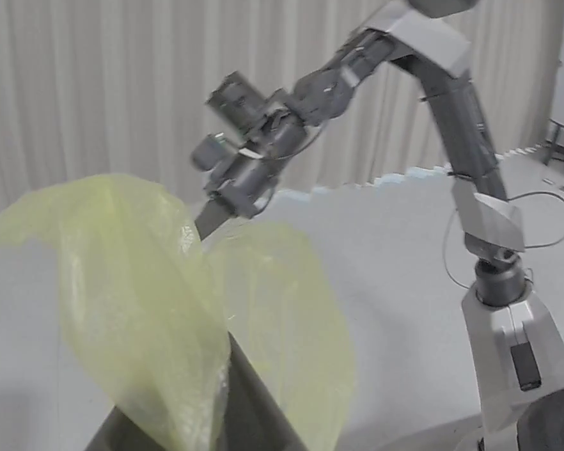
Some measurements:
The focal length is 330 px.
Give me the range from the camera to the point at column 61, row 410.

Roughly 659 mm from the viewpoint.

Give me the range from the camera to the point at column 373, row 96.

Roughly 1665 mm from the viewpoint.

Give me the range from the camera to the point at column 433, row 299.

Roughly 1254 mm from the viewpoint.

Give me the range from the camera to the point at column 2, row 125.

Roughly 903 mm from the viewpoint.

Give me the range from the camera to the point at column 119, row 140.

Roughly 1181 mm from the viewpoint.

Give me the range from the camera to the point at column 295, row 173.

Roughly 1755 mm from the viewpoint.

